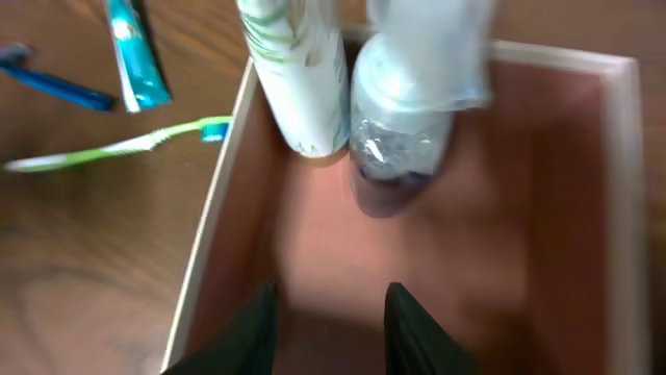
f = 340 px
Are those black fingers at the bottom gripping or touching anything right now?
No, the gripper's fingers are open and holding nothing.

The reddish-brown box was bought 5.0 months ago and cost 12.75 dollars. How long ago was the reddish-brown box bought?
The box was bought 5.0 months ago.

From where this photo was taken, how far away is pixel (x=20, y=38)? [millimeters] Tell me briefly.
Depth: 309 millimeters.

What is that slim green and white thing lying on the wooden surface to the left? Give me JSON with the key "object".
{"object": "toothbrush"}

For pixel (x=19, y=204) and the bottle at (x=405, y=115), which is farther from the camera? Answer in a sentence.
That would be pixel (x=19, y=204).

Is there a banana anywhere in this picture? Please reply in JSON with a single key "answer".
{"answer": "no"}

